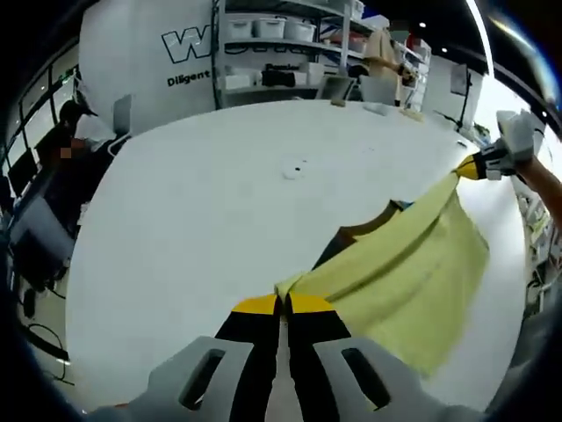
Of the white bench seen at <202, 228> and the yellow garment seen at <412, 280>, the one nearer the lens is the yellow garment.
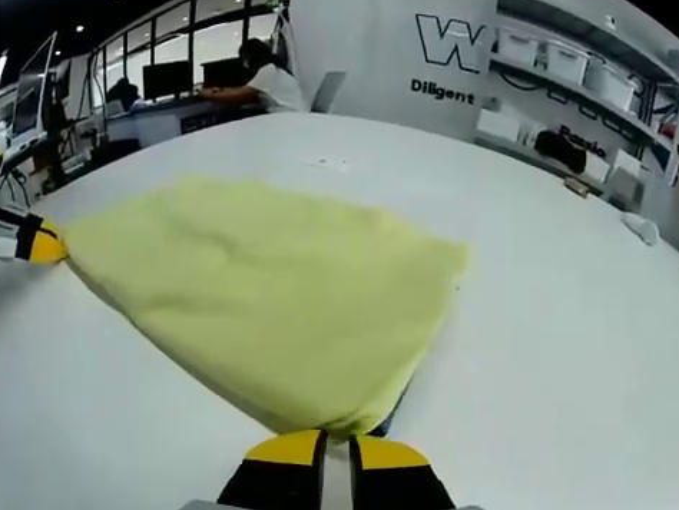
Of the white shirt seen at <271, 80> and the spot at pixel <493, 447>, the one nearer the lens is the spot at pixel <493, 447>.
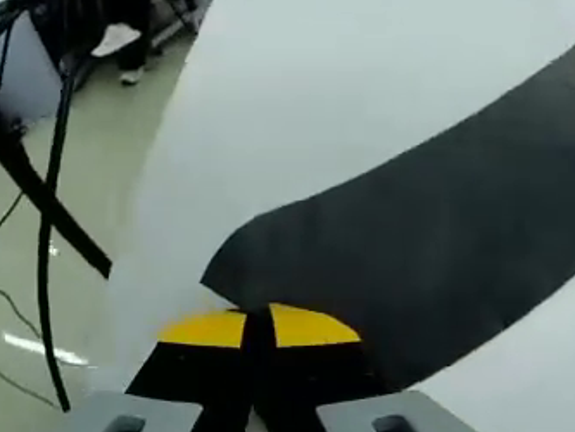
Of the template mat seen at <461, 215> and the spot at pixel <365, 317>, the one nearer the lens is the spot at pixel <365, 317>.
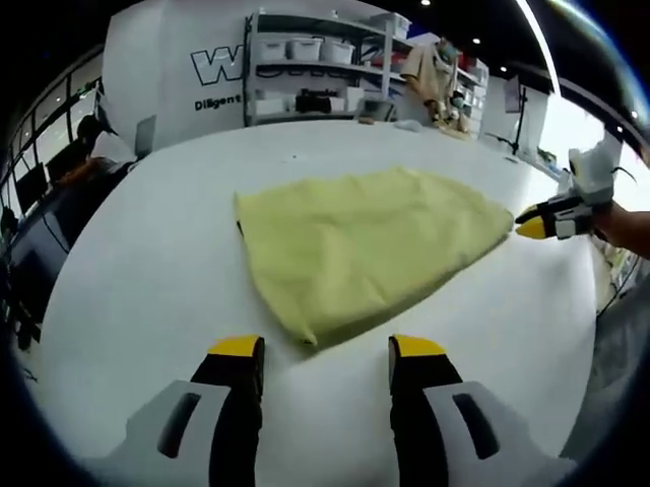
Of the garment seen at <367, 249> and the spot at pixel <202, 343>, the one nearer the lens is the spot at pixel <202, 343>.
